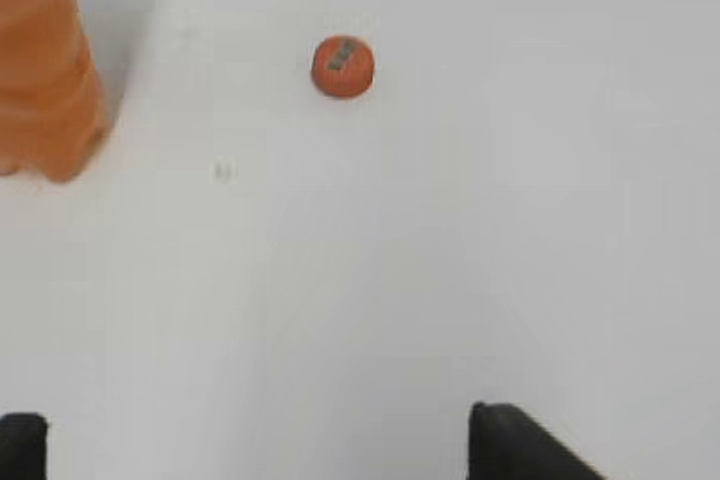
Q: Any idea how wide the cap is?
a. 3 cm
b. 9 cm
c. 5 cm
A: a
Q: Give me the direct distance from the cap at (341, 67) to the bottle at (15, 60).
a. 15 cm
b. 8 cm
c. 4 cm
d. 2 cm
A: a
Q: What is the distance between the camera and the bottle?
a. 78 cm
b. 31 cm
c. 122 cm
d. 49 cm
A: b
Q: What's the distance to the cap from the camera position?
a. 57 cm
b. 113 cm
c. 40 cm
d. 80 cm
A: c
